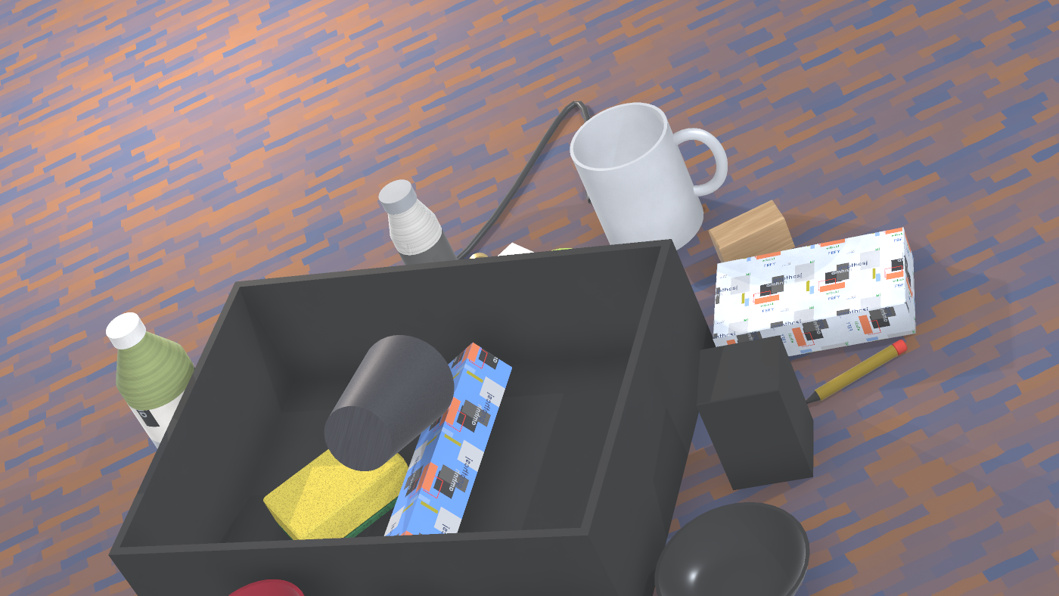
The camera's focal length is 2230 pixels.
Q1. Depth to the pen near x=858, y=371, please.
A1. Approx. 1.74 meters.

Q2. Depth to the block near x=752, y=234, please.
A2. Approx. 1.86 meters.

Q3. Depth to the sponge near x=335, y=498, please.
A3. Approx. 1.79 meters.

